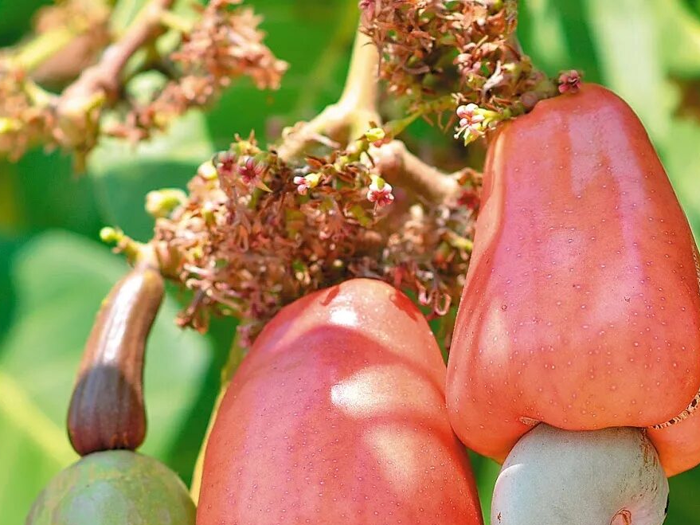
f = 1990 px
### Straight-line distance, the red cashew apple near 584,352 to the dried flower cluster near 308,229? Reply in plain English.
In the real scene, the red cashew apple near 584,352 and the dried flower cluster near 308,229 are separated by 72 millimetres, point to point.

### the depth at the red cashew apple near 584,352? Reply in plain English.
The distance between the lens and the red cashew apple near 584,352 is 351 millimetres.

